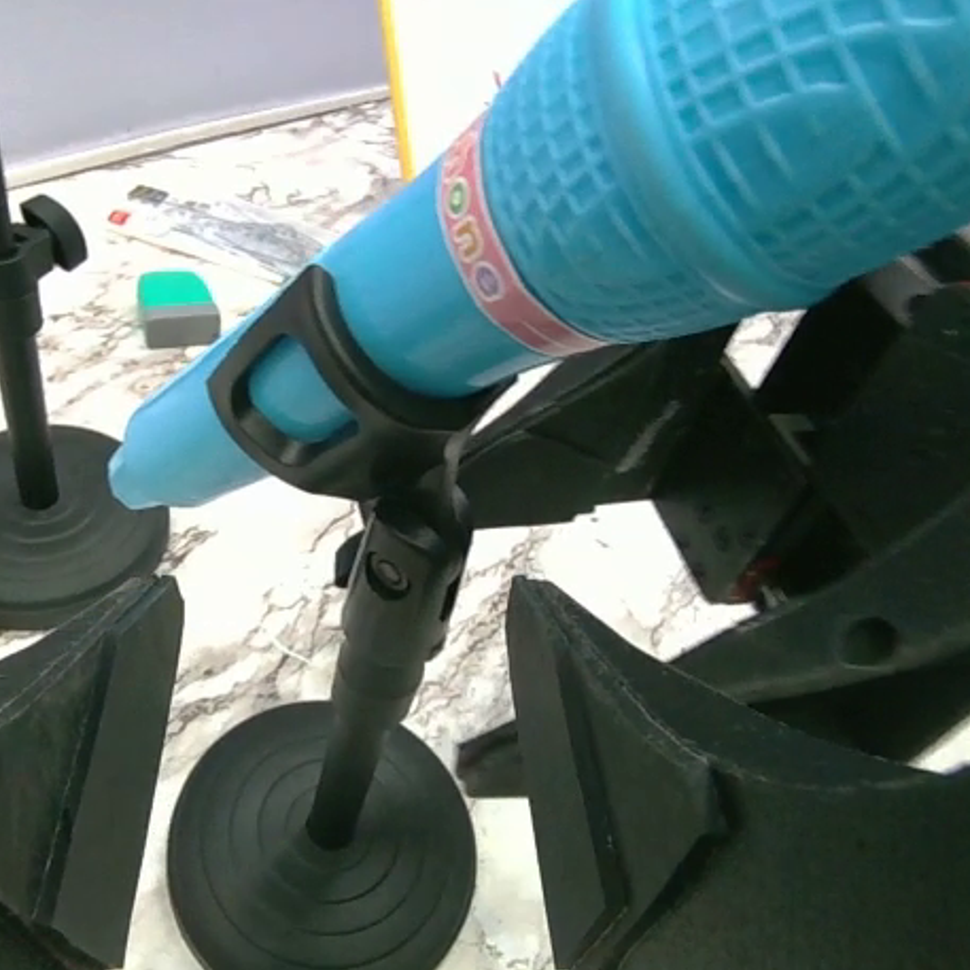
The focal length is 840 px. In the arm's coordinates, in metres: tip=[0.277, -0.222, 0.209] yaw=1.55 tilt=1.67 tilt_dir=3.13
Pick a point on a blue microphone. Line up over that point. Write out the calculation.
Blue microphone: pixel (716, 145)
Going straight down, the gripper lands at: (268, 933)
Error right in the image: about 0.023 m
Error up in the image: about -0.015 m (measured parallel to the ground, though from here the point appears above the landing spot)
Image right, in the arm's axes = (cos(yaw), sin(yaw)) = (cos(1.55), sin(1.55)) = (0.021, 1.000)
Image up, in the arm's axes = (-sin(yaw), cos(yaw)) = (-1.000, 0.021)
Move = error right * image right + error up * image up = 0.023 * (0.021, 1.000) + (-0.015) * (-1.000, 0.021) = (0.015, 0.023) m
New position = tip + move = (0.277, -0.222) + (0.015, 0.023) = (0.292, -0.199) m
Distance to move = sqrt(0.015^2 + 0.023^2) = 0.027 m
Lined up already (within 0.02 m)? 0.027 >= 0.02, so no
